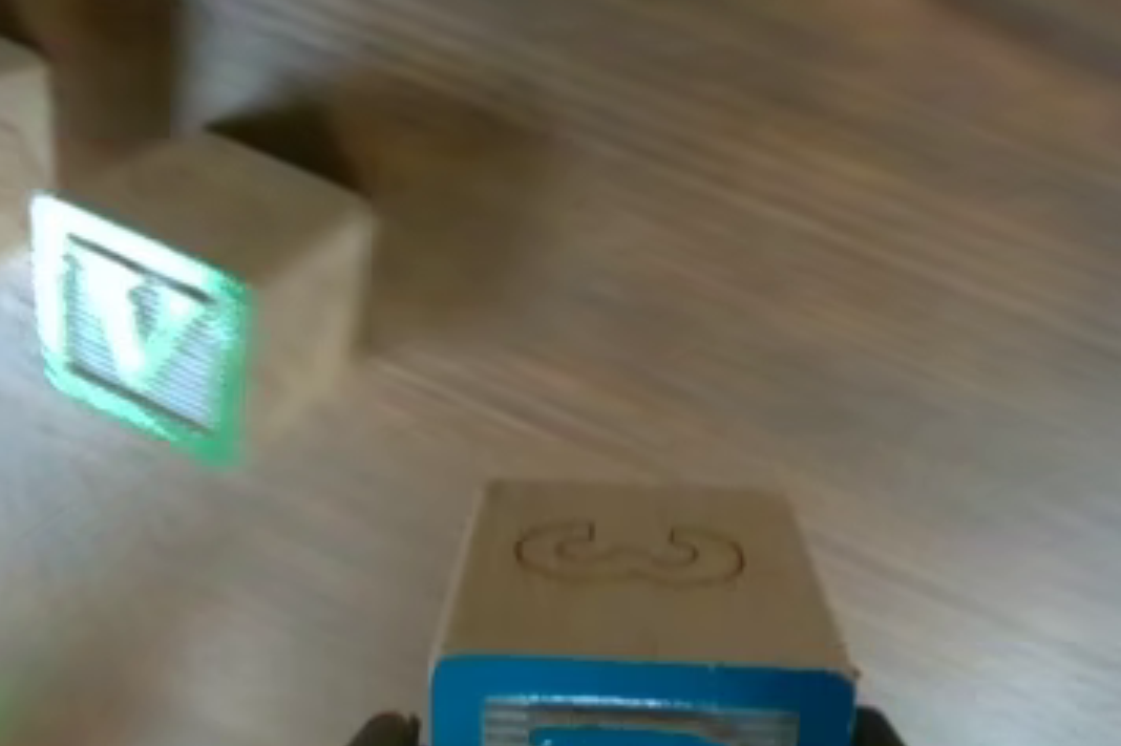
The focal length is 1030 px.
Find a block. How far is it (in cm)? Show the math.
Pixel: (640, 665)
Opposite edges: (432, 723), (851, 723)
Span in the image = 851 - 432 = 419 px
Physical span ≈ 3.0 cm
Depth = focal length × physical span / span in the image = 1030 × 3.0 / 419 = 7.4 cm
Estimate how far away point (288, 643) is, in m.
0.200
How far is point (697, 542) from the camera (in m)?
0.088
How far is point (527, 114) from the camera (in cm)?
13.1
